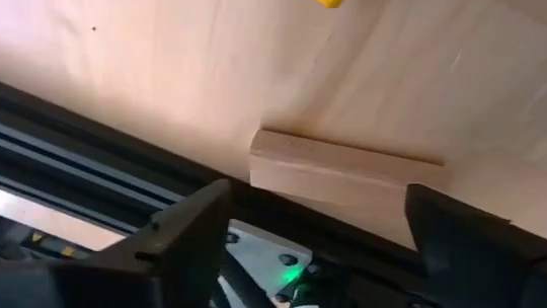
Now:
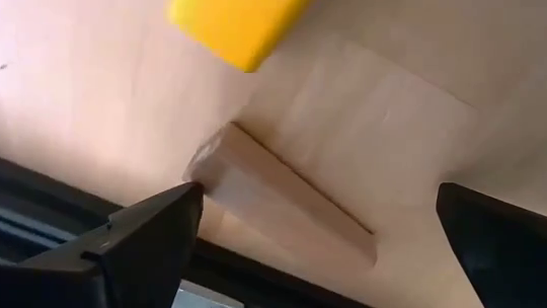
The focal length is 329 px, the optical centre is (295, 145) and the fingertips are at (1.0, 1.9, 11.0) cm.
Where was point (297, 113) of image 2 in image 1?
[366, 61]
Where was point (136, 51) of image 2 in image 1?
[214, 3]
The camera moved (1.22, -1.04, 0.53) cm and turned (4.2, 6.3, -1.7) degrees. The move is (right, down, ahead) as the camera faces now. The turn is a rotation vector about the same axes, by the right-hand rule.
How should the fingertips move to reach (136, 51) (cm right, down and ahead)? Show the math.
Same point in image 1: (214, 3)
Lens distortion: small
Without the rotation = (214, 3) rotated by (-4.2, -6.3, 1.7) degrees = (181, 24)
Parallax in x = 181 − 136 = 45 px
Pixels from centre = 181 − 295 = -114 px
Depth = (focal length × move right − pixels from centre × move ahead) / parallax = (329 × 1.22 − (-114) × 0.53) / 45 = (401.38 − (-60.42)) / 45 = 461.8 / 45 = 10.3 cm
Right of the camera = (x − centre x) × depth / focal length = (136 − 295) × 10.3 / 329 = -5.0 cm
Down from the camera = (y − centre y) × depth / focal length = (51 − 145) × 10.3 / 329 = -2.9 cm
Offset = (right, down, depth) − fingertips = (-5.0, -2.9, 10.3) − (1.0, 1.9, 11.0) = (-6.0, -4.8, -0.7) cm
Between the fingers? no
